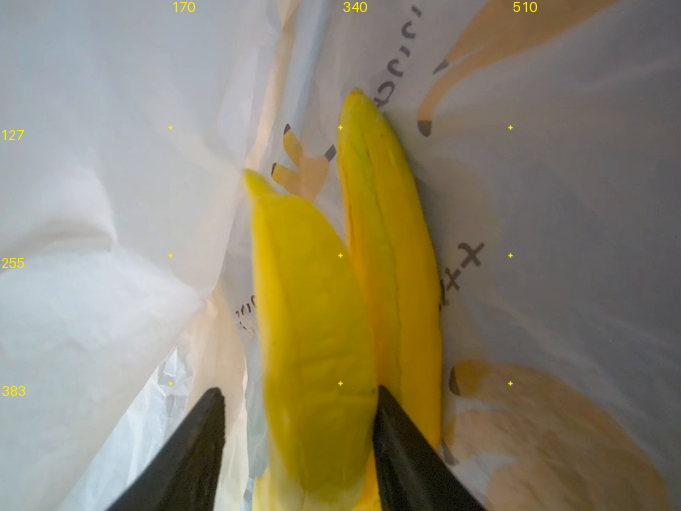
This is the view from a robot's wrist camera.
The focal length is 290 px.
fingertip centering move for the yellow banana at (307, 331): Right 0.1 in, up 1.4 in
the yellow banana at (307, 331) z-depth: 3.0 in
